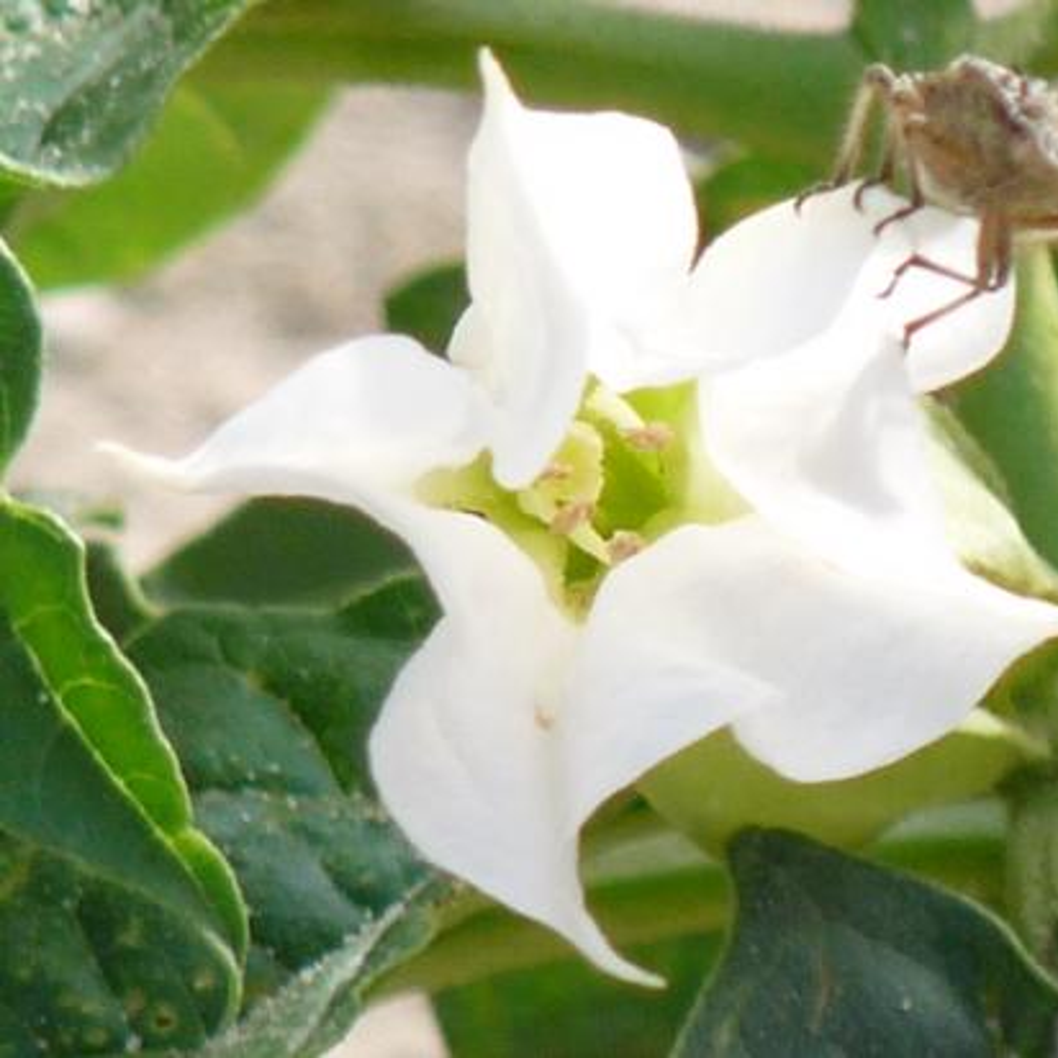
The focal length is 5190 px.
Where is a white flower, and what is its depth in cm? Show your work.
Location: (697, 602)
Endpoints: (520, 910), (774, 209)
Span in pixels = sqrt((774 - 520)^2 + (910 - 209)^2) = 746 px
True span ≈ 3.5 cm
Depth = focal length * true span / span in pixels = 5190 * 3.5 / 746 = 24.3 cm
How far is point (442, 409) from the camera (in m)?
0.25
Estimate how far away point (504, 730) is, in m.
0.24
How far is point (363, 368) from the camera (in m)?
0.25
